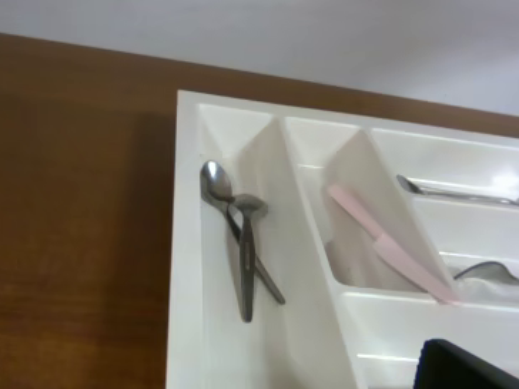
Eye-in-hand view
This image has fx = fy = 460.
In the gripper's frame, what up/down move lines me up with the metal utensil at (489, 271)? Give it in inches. down: 5 inches
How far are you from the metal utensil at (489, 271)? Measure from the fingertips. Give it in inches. 13 inches
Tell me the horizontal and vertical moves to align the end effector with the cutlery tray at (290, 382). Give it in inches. right: 2 inches and down: 6 inches
